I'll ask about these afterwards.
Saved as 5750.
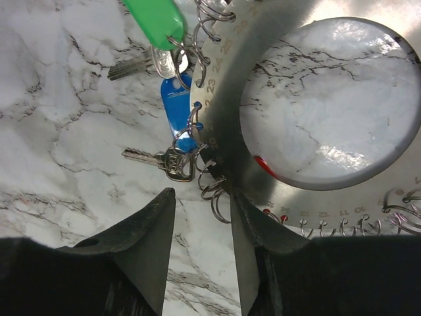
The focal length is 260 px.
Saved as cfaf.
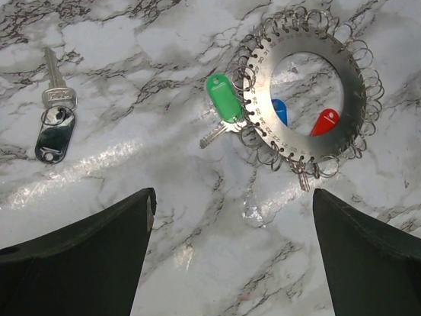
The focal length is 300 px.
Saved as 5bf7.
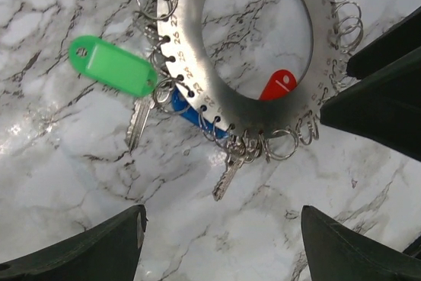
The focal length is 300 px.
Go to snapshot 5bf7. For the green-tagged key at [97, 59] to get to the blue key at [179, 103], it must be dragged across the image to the right.
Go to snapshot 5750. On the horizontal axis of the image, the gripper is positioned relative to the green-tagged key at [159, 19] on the right.
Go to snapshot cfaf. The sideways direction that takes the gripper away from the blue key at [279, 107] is left.
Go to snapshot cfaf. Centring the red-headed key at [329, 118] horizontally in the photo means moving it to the left.
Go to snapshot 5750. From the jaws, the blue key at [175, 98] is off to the left as seen in the photo.
